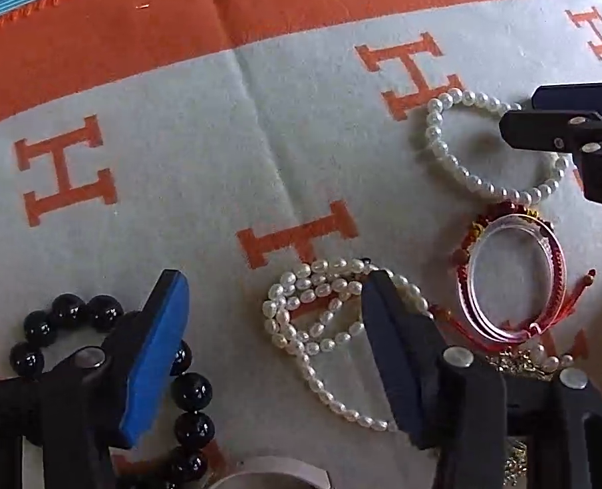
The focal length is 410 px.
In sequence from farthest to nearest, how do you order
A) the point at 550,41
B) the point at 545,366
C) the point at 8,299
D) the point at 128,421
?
the point at 550,41 → the point at 545,366 → the point at 8,299 → the point at 128,421

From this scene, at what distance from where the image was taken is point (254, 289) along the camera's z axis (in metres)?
0.16

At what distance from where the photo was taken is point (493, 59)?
0.19 m

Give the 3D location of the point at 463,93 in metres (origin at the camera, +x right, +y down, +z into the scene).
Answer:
(0.082, -0.072, 0.182)

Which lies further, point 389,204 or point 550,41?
point 550,41

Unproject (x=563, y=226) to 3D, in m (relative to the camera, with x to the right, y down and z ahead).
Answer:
(0.135, -0.003, 0.180)

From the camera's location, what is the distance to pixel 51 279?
150 mm

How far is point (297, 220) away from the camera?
6.52 inches

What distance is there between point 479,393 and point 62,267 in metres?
0.16

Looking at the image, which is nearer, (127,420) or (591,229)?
(127,420)

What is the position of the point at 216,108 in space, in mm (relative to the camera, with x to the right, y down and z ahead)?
(-37, -60, 170)

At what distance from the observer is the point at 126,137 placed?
16.3 centimetres

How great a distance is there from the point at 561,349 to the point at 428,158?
0.12m

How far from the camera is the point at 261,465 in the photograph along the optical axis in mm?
136

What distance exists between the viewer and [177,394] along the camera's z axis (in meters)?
0.14

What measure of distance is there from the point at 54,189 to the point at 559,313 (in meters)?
0.24

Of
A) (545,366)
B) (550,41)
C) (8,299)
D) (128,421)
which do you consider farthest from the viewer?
(550,41)

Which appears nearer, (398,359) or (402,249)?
(398,359)

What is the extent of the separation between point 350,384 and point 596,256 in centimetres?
14.7

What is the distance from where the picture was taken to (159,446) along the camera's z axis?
14.5 cm

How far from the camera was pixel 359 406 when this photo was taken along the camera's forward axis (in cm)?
15.7

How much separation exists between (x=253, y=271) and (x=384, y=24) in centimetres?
14.1

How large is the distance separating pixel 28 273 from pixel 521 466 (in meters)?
0.24
